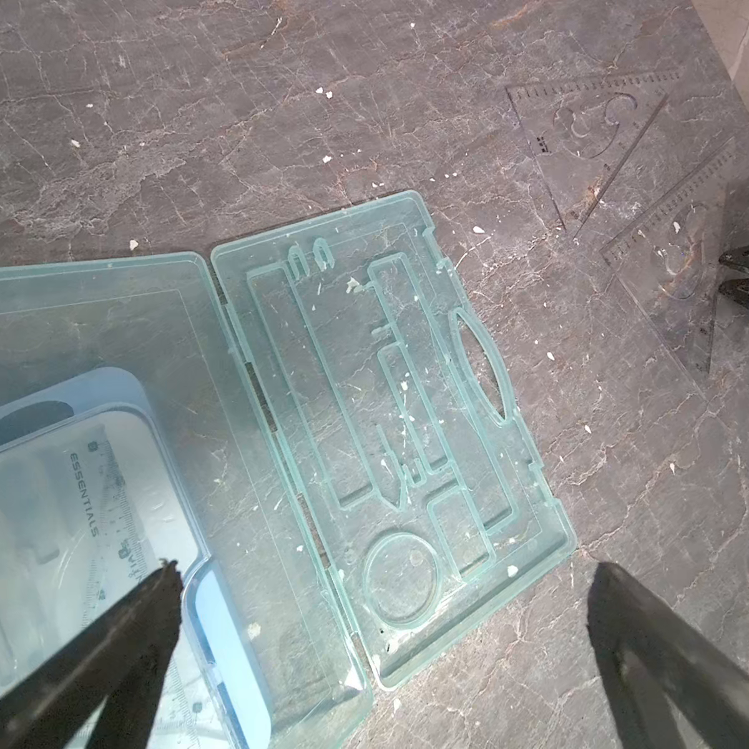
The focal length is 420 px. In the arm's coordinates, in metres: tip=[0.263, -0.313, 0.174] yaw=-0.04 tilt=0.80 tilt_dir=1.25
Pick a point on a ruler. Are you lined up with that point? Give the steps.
Ruler: pixel (584, 118)
Going straight down, the gripper lands at: (309, 534)
Error right in the picture ≈ 0.230 m
Error up in the picture ≈ 0.328 m
Picture right, in the arm's axes = (cos(yaw), sin(yaw)) = (cos(-0.04), sin(-0.04)) = (0.999, -0.040)
Picture up, in the arm's axes = (-sin(yaw), cos(yaw)) = (0.040, 0.999)
Move = error right × picture right + error up × picture up = 0.230 × (0.999, -0.040) + 0.328 × (0.040, 0.999) = (0.243, 0.318) m
New position = tip + move = (0.263, -0.313) + (0.243, 0.318) = (0.506, 0.005) m
Length of the move = √(0.243² + 0.318²) = 0.400 m
Lined up (within 0.02 m)? 0.400 ≥ 0.02, so no
